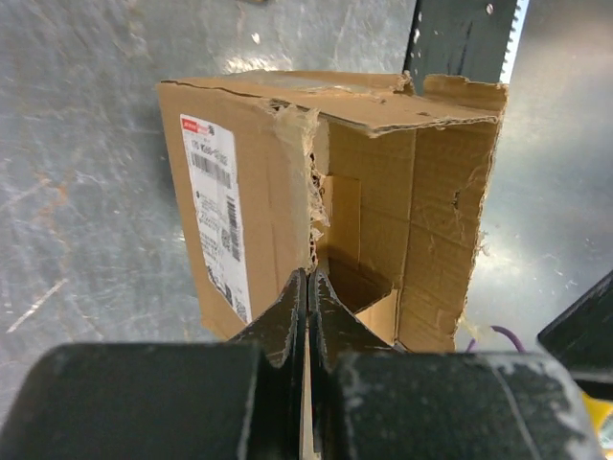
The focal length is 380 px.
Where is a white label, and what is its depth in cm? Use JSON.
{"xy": [209, 143], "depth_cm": 19.9}
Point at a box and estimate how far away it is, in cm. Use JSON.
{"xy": [346, 172], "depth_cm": 31.2}
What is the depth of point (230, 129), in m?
0.175
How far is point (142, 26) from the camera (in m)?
0.308
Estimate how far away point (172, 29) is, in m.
0.315
